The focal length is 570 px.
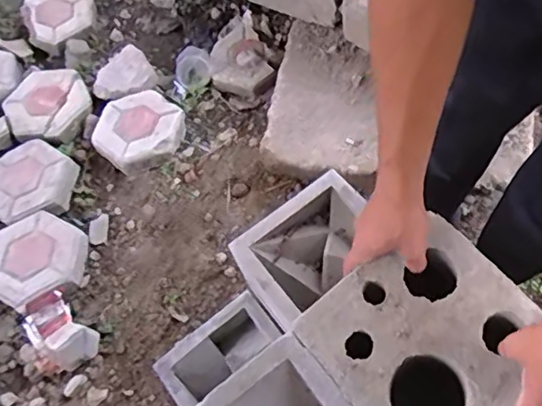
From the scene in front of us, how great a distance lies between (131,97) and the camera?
145.5 centimetres

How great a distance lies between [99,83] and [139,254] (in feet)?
1.51

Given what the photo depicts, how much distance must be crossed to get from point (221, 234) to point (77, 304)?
0.33 m

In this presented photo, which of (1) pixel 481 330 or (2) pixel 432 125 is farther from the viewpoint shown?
(1) pixel 481 330

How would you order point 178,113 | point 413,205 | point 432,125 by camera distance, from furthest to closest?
point 178,113, point 413,205, point 432,125

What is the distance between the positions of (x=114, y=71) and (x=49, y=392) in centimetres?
75.0

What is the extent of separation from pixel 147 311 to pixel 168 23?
32.00 inches

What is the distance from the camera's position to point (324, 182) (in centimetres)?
87.2

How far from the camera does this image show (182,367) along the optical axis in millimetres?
980

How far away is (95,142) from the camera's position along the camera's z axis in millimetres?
1402

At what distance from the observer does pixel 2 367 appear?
121.8 centimetres

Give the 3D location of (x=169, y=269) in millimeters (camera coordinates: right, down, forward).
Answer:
(-214, 142, 1276)

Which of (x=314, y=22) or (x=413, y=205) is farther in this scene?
(x=314, y=22)

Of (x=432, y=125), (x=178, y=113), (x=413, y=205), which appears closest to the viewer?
(x=432, y=125)

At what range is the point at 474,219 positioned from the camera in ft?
3.84

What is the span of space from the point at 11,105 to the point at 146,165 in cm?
38.3

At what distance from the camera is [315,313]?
59.0 cm

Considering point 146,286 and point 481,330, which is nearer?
point 481,330

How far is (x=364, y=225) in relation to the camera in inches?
22.02

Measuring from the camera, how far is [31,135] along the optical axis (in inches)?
56.07

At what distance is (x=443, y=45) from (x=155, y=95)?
1.14m

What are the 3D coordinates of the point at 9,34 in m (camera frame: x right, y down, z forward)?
(-0.705, -0.462, 1.629)

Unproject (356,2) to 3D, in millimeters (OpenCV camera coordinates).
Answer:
(190, -445, 1234)
